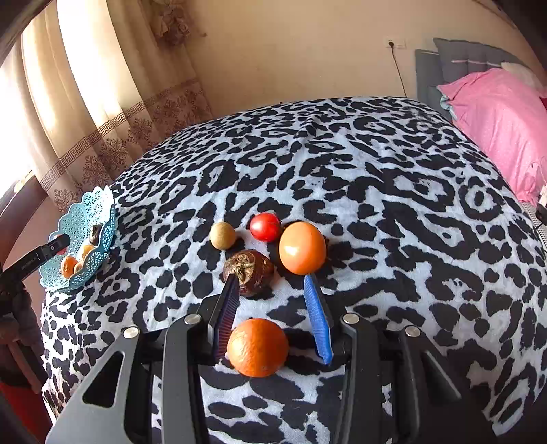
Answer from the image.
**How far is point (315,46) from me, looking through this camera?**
1067 millimetres.

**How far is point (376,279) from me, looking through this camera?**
145 millimetres.

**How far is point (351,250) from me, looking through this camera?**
169 millimetres.

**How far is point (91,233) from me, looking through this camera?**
261 millimetres.

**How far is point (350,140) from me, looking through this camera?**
271 millimetres.

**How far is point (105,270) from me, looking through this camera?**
233 millimetres.

